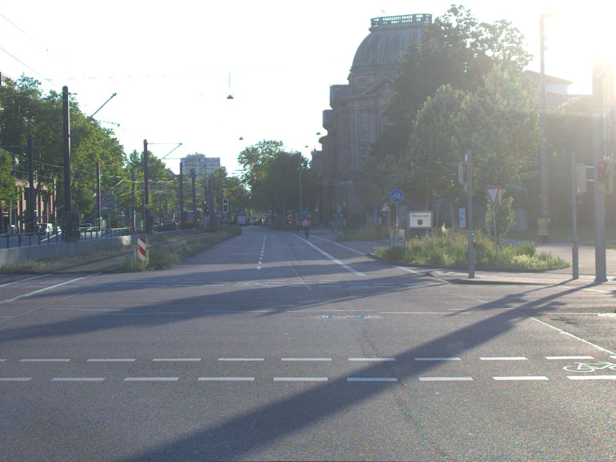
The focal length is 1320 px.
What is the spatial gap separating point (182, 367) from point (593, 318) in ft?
28.1

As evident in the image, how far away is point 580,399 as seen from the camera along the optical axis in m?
11.3

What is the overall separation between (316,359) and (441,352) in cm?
158

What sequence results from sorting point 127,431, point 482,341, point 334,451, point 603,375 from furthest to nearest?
point 482,341
point 603,375
point 127,431
point 334,451

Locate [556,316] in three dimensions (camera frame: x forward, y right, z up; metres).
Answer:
(20.49, 3.85, -1.32)

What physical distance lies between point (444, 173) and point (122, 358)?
50285 mm

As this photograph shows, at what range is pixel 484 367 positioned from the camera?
13.8m

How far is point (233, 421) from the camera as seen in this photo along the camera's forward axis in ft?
33.2

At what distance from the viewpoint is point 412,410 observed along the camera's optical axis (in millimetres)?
10701

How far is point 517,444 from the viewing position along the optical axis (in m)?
9.10

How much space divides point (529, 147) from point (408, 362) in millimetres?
36926

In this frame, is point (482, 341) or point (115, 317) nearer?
point (482, 341)

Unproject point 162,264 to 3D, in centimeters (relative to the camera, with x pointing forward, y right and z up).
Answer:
(4138, -457, -104)

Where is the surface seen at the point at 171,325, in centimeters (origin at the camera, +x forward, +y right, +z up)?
(1925, -199, -137)

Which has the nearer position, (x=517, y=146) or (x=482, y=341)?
(x=482, y=341)

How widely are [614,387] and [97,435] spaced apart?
201 inches

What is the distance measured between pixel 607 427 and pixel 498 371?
362 cm

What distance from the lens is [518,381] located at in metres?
12.5

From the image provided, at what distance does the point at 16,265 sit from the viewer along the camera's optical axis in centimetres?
3982

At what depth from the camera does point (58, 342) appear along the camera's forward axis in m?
16.5

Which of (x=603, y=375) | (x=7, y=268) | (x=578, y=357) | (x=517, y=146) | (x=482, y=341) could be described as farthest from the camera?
(x=517, y=146)

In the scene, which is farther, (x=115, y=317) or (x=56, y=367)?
(x=115, y=317)

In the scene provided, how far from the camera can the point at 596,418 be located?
33.2ft
